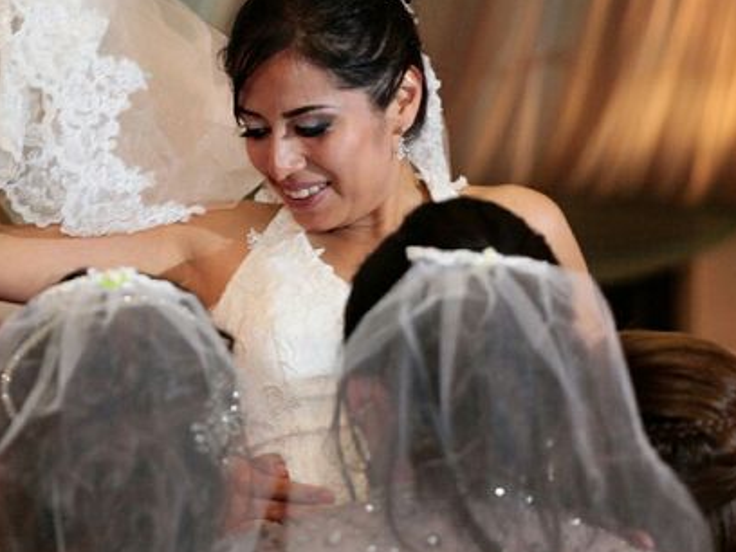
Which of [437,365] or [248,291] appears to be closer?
[437,365]

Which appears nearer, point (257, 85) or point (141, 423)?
point (141, 423)

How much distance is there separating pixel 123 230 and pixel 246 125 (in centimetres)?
28

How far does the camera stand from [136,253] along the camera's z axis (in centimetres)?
264

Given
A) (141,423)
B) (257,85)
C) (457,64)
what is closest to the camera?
(141,423)

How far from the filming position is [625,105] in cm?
633

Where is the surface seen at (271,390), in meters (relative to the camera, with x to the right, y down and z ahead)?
(-0.13, 0.15, 2.56)

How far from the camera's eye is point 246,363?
2563 mm

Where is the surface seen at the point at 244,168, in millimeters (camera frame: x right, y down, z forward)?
(-185, -161, 2901)

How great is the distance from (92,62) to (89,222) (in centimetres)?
23

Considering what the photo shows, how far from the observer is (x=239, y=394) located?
1.84 m

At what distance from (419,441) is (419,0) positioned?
4.07 metres

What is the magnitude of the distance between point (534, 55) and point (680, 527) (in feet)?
14.1

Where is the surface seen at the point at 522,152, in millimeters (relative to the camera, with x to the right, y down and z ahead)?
(505, -405, 6360)

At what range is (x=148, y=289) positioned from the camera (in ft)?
5.86

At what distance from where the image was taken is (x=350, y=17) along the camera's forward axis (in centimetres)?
254

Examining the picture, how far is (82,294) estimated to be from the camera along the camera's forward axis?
5.82 ft

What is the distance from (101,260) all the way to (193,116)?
36 cm

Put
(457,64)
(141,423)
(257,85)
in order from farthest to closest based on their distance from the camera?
(457,64)
(257,85)
(141,423)

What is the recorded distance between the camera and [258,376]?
2.56m

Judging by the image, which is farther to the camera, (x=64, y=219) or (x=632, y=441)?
(x=64, y=219)

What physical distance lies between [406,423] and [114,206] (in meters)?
1.06

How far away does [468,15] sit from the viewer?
577 centimetres
